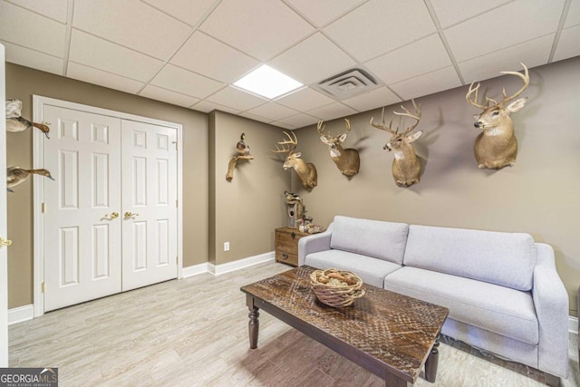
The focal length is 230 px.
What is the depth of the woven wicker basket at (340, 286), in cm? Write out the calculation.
Edges: (310, 289), (363, 289)
Actual size ~ 34.9 cm
Apparent size = 363 - 310 = 53 px
Distance = focal length * actual size / apparent size = 230 * 34.9 / 53 = 151.5 cm
